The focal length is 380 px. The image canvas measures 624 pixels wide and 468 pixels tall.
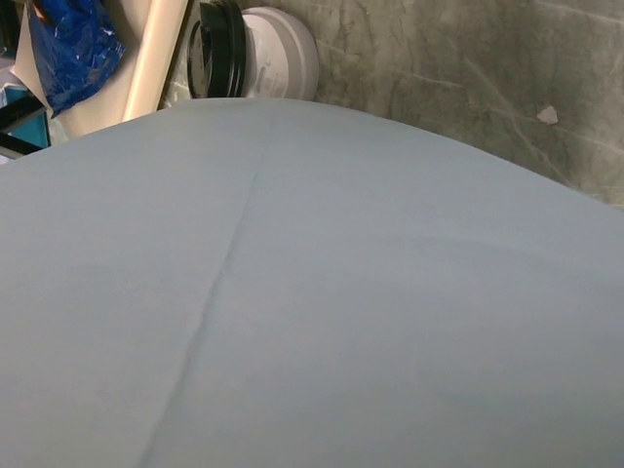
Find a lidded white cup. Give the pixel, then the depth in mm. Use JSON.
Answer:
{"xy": [278, 63], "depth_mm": 261}

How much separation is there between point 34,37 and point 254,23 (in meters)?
0.248

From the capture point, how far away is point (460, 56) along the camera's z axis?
220 millimetres

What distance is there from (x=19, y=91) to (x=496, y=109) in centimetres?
57.0

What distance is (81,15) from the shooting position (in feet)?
1.030

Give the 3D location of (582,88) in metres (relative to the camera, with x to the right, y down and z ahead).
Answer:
(0.137, -0.075, 0.191)

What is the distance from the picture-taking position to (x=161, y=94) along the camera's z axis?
1.236 feet

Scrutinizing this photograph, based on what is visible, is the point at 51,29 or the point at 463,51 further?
the point at 51,29

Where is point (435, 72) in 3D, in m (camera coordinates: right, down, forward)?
(0.075, -0.099, 0.229)

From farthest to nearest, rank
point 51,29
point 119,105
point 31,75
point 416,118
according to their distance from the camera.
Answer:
1. point 31,75
2. point 119,105
3. point 51,29
4. point 416,118

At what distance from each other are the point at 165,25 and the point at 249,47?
0.109m

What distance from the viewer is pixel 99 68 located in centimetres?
32.9

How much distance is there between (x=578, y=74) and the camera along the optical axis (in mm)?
191

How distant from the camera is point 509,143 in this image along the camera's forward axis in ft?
0.702

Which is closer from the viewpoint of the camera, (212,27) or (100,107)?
(212,27)

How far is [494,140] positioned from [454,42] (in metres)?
0.062

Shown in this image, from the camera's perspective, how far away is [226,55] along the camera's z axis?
0.265 meters

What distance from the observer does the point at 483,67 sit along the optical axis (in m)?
0.214
